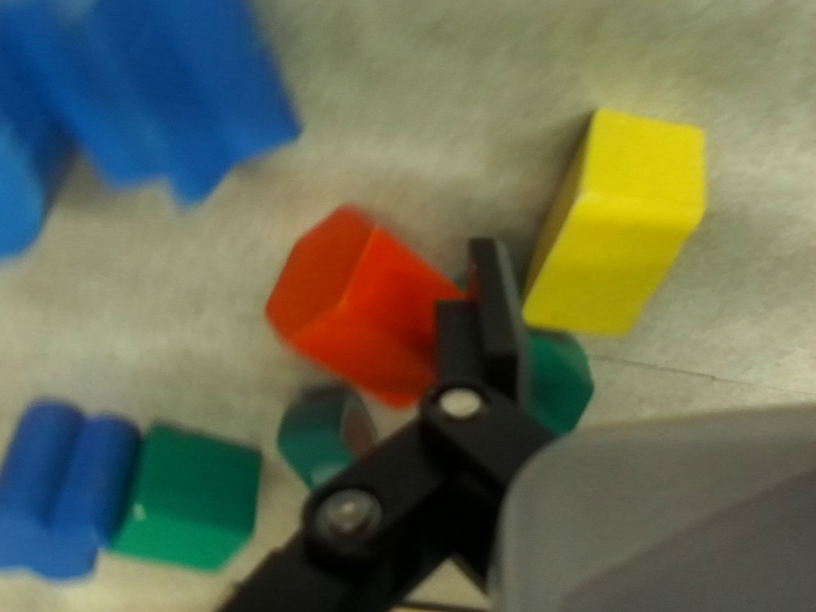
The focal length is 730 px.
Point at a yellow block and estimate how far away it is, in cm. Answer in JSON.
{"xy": [628, 204], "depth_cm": 15.2}
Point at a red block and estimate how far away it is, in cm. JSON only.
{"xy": [357, 290], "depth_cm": 16.7}
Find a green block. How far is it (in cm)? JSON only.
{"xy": [190, 511], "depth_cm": 23.4}
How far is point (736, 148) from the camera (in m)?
0.19
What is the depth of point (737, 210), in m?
0.20
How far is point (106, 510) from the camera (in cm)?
22.7
